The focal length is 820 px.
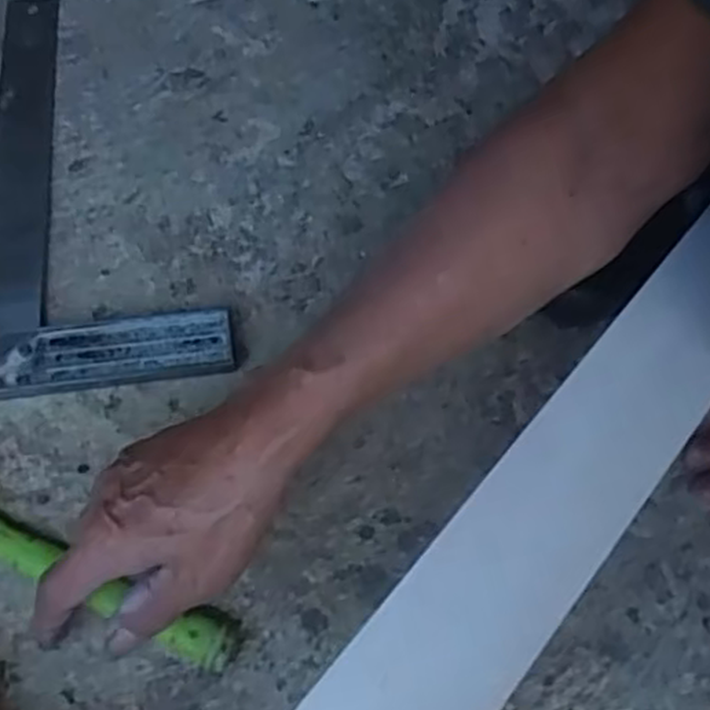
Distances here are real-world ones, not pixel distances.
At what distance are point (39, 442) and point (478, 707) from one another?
0.956 feet

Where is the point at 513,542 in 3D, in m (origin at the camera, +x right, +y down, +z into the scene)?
(0.069, 0.081, 0.370)

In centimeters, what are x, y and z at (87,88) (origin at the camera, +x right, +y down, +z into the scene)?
(-20.3, -20.2, 60.5)

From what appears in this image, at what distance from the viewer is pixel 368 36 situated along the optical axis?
645 millimetres

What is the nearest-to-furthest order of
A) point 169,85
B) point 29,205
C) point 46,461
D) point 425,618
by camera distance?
point 425,618 < point 46,461 < point 29,205 < point 169,85

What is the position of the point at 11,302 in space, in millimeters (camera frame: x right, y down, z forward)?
(-215, -34, 515)

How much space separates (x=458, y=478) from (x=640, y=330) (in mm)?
142

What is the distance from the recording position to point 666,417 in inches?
15.82

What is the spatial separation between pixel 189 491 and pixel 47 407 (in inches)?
6.10

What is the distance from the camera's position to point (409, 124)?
611mm

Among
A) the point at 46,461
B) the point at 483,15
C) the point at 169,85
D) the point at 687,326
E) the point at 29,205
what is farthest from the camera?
the point at 483,15

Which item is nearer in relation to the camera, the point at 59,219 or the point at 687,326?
the point at 687,326

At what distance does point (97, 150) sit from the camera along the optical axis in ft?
1.905

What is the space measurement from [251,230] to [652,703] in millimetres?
367

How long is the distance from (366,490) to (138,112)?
0.326 metres

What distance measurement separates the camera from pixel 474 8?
0.673 meters

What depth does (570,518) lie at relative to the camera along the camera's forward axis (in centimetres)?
37.7

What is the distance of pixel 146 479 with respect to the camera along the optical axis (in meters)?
0.402

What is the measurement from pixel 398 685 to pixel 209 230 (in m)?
0.325

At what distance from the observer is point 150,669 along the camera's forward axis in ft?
1.461

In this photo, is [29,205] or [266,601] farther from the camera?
[29,205]

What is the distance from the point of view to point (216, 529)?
391mm

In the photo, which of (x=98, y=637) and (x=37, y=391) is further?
(x=37, y=391)
